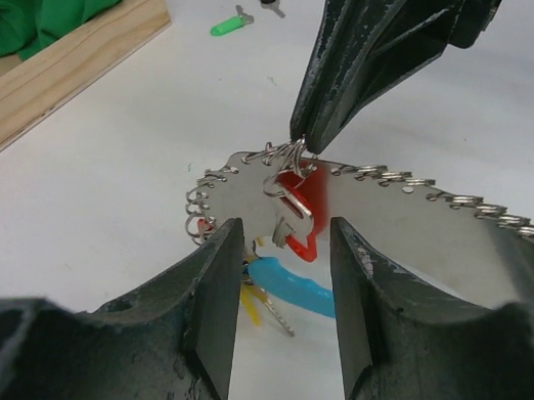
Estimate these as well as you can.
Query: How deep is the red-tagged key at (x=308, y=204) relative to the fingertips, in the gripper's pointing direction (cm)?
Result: 1.5cm
